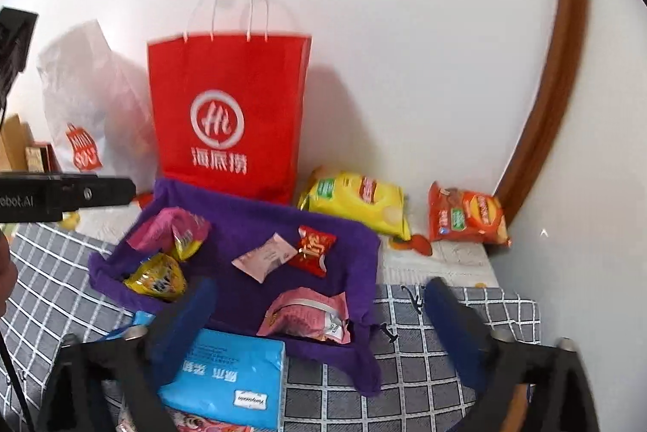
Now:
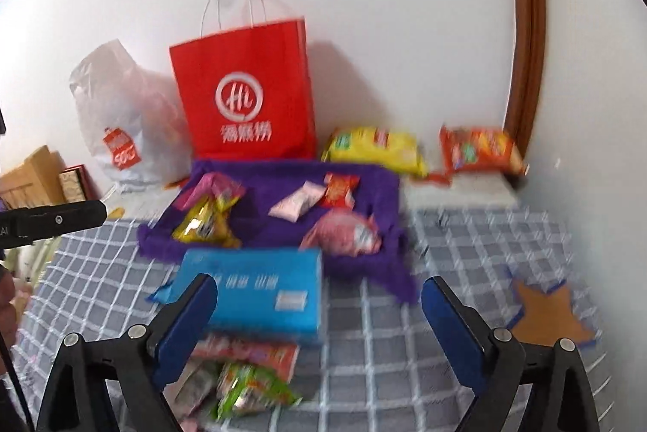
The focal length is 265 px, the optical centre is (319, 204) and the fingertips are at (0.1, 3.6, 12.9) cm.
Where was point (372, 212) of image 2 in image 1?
[345, 287]
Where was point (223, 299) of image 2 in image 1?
[181, 381]
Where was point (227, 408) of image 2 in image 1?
out of view
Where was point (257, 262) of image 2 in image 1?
[216, 347]
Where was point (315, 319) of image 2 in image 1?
[275, 420]
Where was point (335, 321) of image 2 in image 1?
[292, 404]
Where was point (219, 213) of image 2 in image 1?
[177, 263]
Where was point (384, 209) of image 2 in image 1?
[360, 286]
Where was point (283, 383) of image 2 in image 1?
out of view
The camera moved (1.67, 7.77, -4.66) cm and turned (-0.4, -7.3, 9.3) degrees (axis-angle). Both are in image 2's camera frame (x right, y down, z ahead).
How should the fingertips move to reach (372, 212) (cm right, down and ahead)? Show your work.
In image 1: (345, 287)
Lens distortion: small
Without the rotation = (345, 287) rotated by (0.4, 7.3, -9.3) degrees = (393, 279)
Disparity in y = 279 - 212 = 67 px
Pixels from centre = 279 - 204 = 75 px
Depth = (focal length * move down - pixels from centre * move ahead) / disparity = (265 * 7.77 - 75 * (-4.66)) / 67 = (2059.05 - (-349.5)) / 67 = 2408.55 / 67 = 35.9 cm
Right of the camera ≈ 7.4 cm
Down from the camera ≈ 1.1 cm
Offset = (right, down, depth) - fingertips = (7.4, 1.1, 35.9) - (0.1, 3.6, 12.9) = (7.3, -2.5, 23.0) cm
Between the fingers? no
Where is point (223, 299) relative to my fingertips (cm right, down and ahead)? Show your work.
In image 1: (181, 381)
Lens distortion: too large to triangulate
Depth by eye ≈ 22.1 cm
Right of the camera ≈ -8.8 cm
Down from the camera ≈ 8.8 cm
Offset = (right, down, depth) - fingertips = (-8.8, 8.8, 22.1) - (0.1, 3.6, 12.9) = (-8.9, 5.2, 9.2) cm
Between the fingers? no
